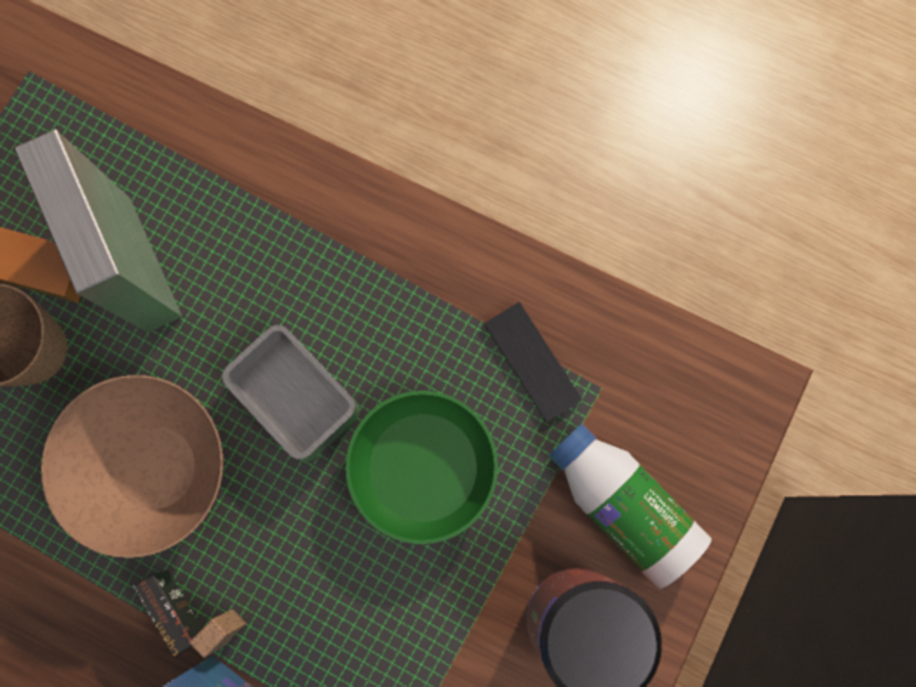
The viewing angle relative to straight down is 9 deg.
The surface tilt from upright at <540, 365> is 90 deg.
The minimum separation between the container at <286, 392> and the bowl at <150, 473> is 21mm.
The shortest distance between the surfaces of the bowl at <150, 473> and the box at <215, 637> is 50mm.
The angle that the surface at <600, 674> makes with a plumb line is 90 deg.
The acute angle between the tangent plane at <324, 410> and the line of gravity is 90 deg.
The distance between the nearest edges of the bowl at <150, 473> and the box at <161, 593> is 15mm.
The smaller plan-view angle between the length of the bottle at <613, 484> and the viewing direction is 43 deg.
